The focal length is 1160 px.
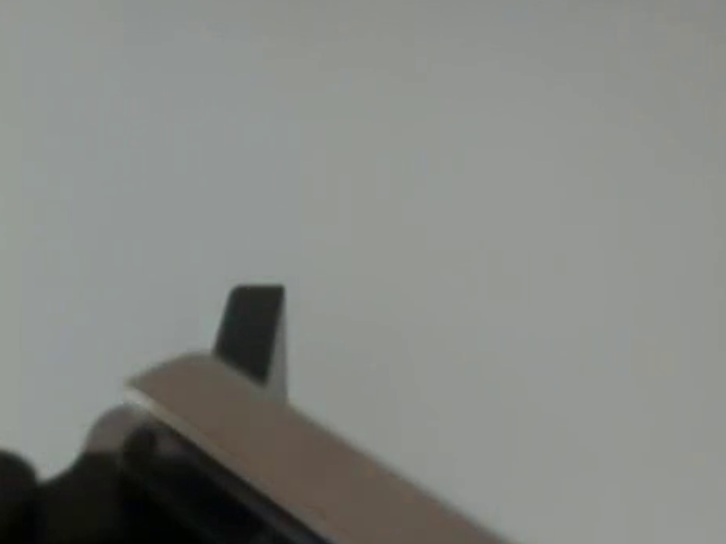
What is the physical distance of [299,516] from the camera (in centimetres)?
9.6

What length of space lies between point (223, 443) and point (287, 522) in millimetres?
19

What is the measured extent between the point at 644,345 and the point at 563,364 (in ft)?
0.152

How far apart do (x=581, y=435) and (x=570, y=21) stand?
0.242m

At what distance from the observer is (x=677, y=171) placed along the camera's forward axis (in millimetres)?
665

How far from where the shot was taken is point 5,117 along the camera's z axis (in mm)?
693

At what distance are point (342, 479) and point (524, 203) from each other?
0.578 metres

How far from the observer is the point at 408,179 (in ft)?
2.214

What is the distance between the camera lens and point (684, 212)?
66.2cm

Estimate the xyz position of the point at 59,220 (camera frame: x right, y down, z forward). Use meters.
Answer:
(-0.177, -0.031, 0.682)

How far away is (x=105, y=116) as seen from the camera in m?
0.689

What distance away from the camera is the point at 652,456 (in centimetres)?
64.7

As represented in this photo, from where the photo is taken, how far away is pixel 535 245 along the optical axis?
2.185 ft

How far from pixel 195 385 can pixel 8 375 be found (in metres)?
0.578

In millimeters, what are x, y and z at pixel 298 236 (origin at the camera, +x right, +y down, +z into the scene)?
(-37, -21, 673)

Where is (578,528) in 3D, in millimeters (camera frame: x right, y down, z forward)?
(117, 139, 644)

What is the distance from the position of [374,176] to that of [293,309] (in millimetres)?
90

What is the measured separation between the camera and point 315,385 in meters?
0.660
